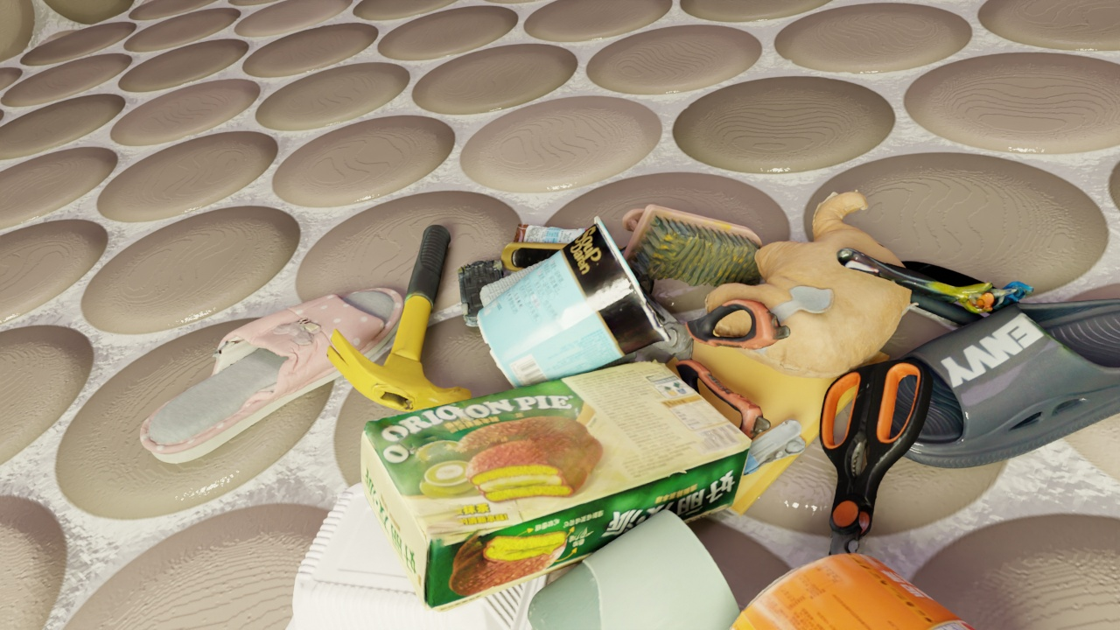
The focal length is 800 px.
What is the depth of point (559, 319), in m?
0.67
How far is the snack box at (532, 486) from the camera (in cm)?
53.5
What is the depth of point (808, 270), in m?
0.64
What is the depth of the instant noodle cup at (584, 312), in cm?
61.4
